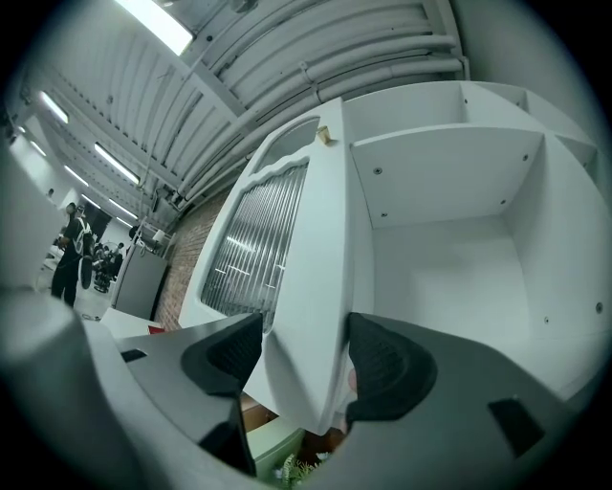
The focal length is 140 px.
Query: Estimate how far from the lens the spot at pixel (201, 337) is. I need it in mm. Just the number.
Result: 49
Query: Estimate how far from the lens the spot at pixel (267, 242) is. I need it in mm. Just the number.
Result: 181
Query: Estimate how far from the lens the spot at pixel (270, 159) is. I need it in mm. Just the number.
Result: 376
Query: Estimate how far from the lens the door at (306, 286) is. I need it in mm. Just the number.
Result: 113
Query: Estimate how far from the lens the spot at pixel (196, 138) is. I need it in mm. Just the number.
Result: 1384
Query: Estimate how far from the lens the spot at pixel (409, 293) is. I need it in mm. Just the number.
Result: 268
